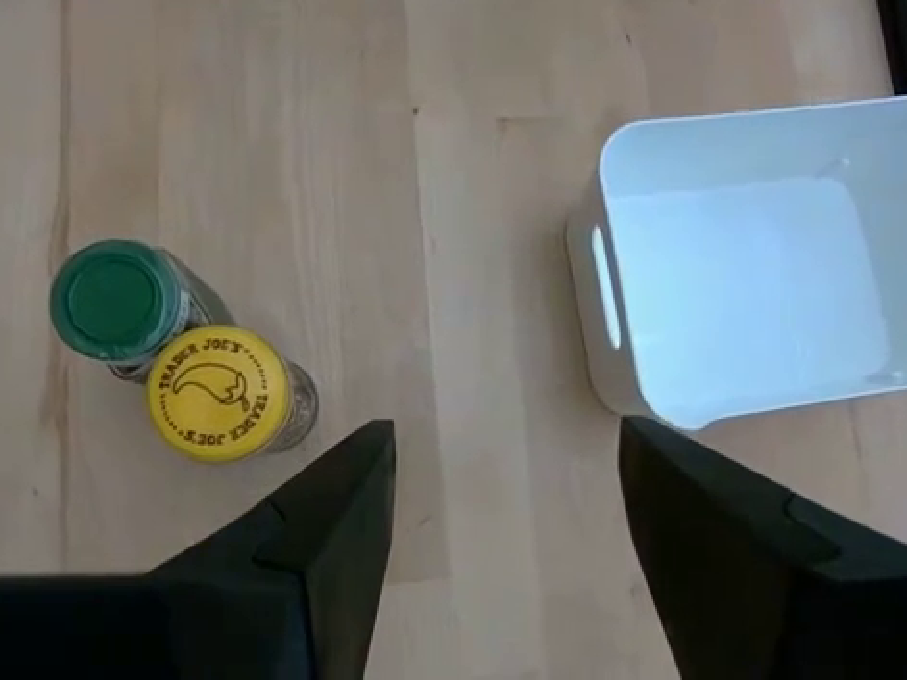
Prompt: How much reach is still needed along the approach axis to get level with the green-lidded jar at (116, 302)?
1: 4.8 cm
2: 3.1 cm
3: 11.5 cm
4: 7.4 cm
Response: 3

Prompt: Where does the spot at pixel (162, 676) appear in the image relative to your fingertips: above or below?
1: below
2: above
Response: 1

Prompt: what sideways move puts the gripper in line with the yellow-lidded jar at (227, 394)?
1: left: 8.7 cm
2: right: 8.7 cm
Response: 1

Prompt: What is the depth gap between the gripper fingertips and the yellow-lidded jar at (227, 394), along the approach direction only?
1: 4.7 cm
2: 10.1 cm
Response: 2

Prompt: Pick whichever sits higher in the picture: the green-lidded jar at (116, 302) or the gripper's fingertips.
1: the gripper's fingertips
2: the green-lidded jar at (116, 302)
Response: 2

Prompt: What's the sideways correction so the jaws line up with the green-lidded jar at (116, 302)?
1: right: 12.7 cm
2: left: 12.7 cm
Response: 2

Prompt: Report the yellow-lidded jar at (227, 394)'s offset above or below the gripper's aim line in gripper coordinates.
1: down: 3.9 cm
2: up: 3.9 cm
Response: 1

